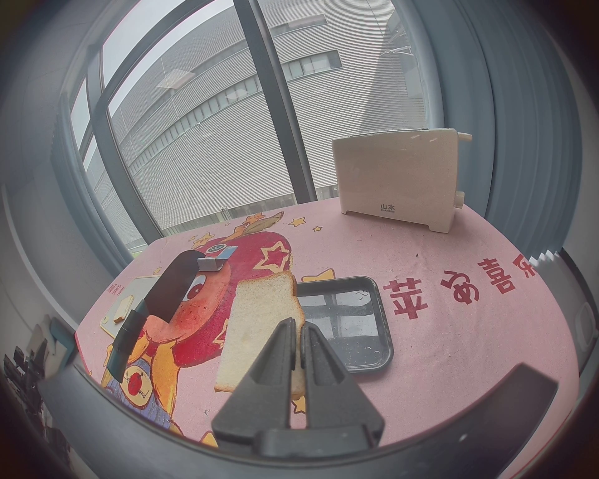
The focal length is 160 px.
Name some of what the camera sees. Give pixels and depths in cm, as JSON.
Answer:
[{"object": "bread slice", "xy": [255, 331], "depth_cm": 8.7}, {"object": "toaster", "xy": [398, 177], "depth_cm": 22.7}, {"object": "dark tray", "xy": [368, 350], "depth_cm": 12.7}]

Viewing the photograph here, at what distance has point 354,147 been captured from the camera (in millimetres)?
250

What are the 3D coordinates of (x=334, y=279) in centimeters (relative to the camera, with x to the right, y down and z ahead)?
(4.3, 4.8, 19.5)

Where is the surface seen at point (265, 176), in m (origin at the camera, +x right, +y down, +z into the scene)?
(-0.179, -0.336, 0.824)

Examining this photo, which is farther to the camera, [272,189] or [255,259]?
[272,189]

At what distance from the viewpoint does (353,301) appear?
176 mm

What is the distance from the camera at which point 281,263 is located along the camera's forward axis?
0.271 meters

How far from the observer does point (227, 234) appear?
0.438 meters

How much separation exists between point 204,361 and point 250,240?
0.262m

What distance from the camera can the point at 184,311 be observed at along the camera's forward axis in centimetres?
23.1

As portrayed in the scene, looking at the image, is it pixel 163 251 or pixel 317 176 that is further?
pixel 317 176

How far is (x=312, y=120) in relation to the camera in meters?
0.596

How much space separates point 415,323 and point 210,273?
1.128 ft

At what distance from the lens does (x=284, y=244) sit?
12.51 inches

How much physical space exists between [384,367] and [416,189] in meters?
0.244

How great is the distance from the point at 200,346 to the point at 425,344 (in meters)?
0.257

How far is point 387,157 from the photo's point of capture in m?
0.221

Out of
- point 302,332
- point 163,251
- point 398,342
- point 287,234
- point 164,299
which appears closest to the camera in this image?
point 302,332
